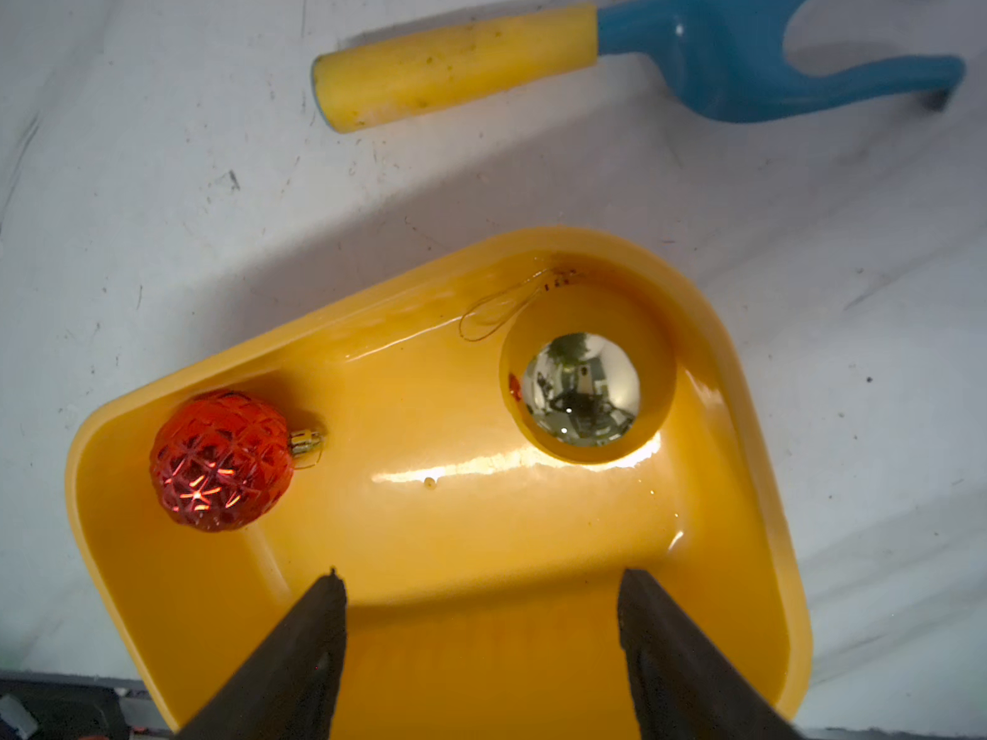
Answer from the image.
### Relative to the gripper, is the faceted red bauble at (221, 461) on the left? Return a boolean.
True

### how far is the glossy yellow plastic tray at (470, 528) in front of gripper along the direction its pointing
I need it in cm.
Roughly 8.4 cm

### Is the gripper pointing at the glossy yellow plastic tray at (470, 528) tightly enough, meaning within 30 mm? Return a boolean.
False

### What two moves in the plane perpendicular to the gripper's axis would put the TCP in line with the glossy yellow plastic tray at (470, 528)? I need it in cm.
Left: 0.5 cm / down: 7.2 cm

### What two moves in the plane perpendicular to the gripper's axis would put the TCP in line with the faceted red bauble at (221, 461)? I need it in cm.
Left: 10.8 cm / down: 2.8 cm

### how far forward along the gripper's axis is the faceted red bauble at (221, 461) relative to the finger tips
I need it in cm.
Roughly 7.5 cm

